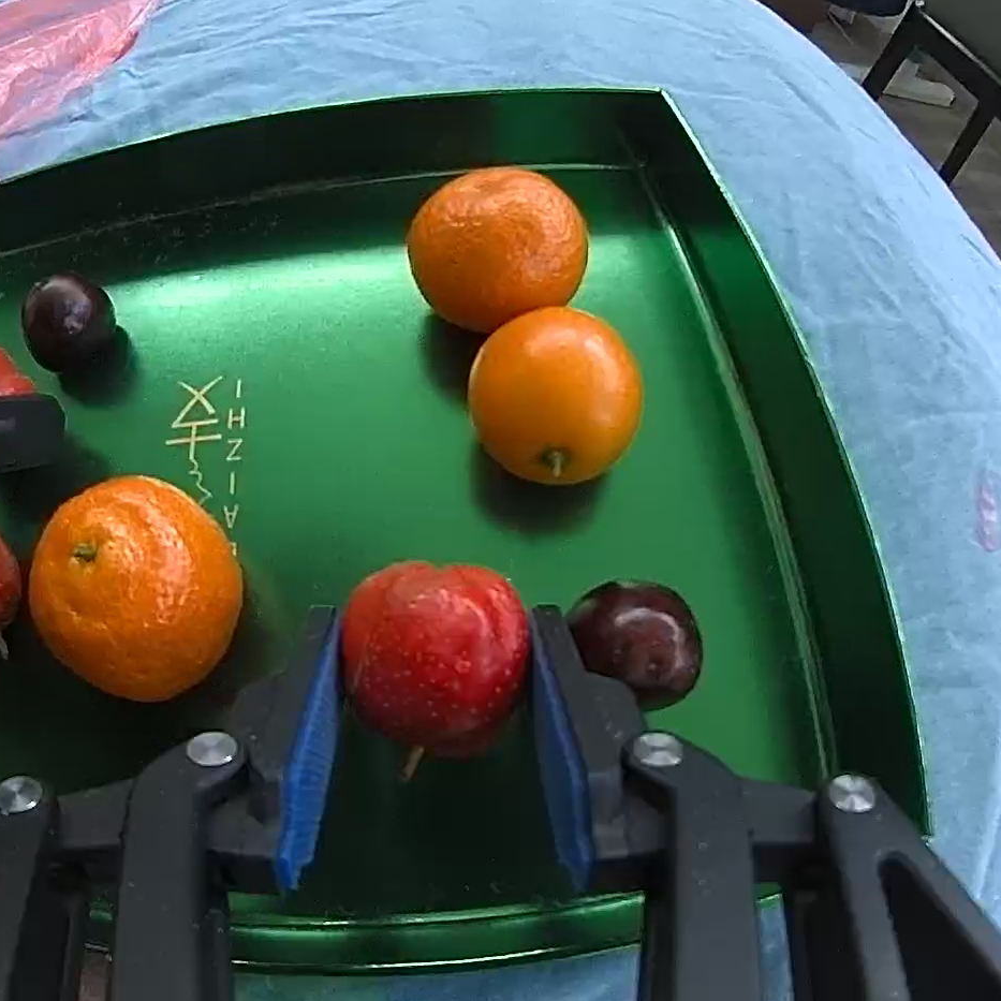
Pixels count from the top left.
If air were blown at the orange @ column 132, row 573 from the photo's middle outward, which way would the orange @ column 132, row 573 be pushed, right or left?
left

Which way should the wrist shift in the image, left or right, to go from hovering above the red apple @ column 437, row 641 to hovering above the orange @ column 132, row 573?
left

